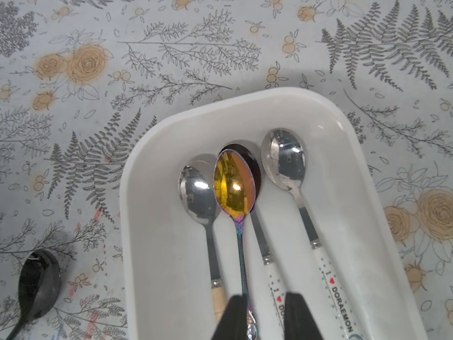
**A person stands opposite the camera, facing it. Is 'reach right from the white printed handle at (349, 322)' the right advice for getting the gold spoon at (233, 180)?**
Yes

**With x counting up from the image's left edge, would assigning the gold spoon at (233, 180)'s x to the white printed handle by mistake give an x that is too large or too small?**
Too small

